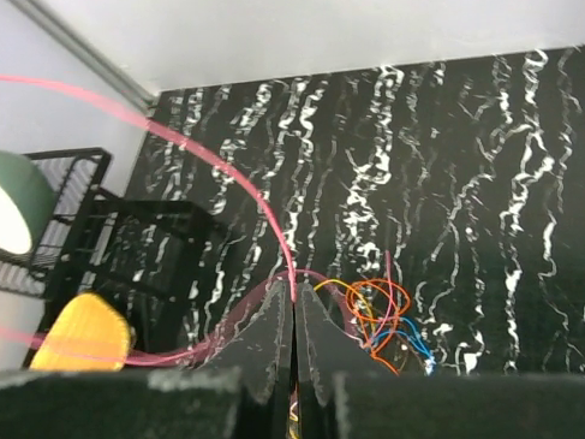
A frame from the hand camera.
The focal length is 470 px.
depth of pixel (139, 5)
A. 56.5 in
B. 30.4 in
B
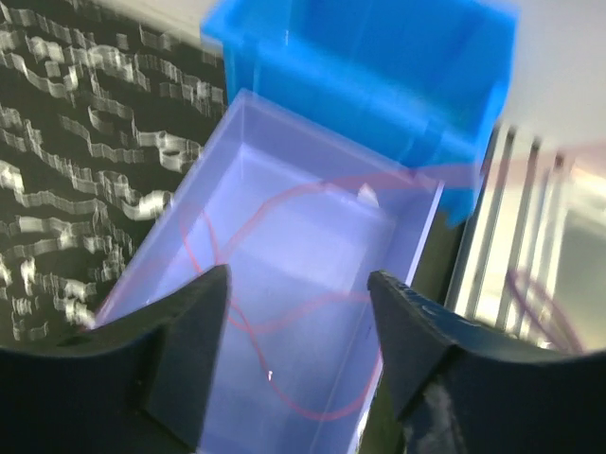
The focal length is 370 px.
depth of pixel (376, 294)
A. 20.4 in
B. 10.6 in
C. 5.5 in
C
